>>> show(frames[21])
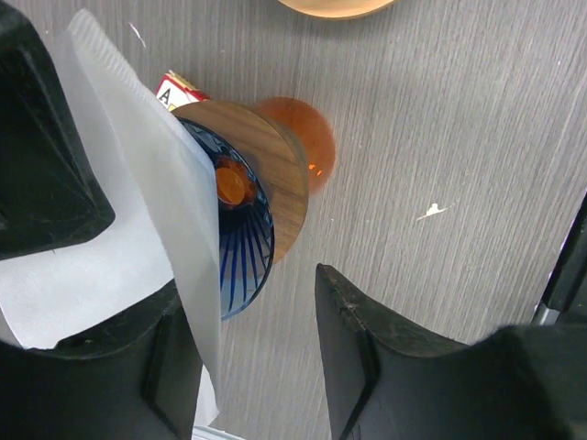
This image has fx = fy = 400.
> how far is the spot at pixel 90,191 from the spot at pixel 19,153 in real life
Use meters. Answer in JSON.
{"estimate_m": 0.023}
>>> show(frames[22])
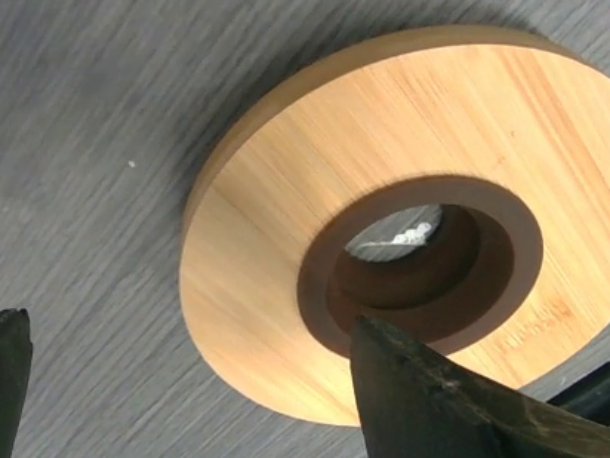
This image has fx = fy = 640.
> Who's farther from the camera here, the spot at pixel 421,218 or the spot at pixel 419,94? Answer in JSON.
{"estimate": "spot at pixel 421,218"}
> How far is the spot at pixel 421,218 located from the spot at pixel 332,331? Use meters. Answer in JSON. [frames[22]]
{"estimate_m": 0.042}
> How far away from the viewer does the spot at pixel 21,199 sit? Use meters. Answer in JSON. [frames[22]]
{"estimate_m": 0.161}
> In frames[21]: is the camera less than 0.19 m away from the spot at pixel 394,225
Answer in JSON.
{"estimate": false}
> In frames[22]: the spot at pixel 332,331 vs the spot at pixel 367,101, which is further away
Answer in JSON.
{"estimate": "spot at pixel 332,331"}
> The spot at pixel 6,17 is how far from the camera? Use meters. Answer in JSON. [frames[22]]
{"estimate_m": 0.133}
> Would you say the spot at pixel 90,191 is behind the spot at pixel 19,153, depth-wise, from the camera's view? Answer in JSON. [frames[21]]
{"estimate": true}
